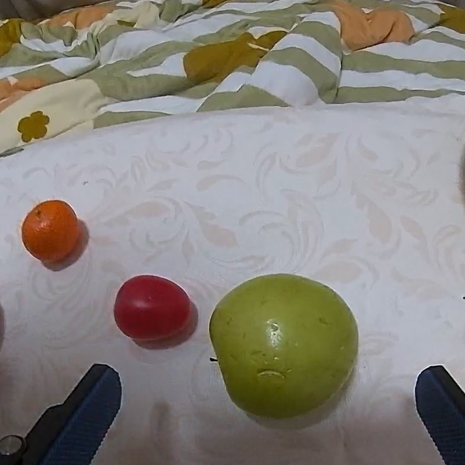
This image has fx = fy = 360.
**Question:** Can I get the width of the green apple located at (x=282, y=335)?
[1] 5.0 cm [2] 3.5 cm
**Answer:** 1

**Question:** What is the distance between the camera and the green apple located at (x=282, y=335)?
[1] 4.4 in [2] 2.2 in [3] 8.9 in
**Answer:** 1

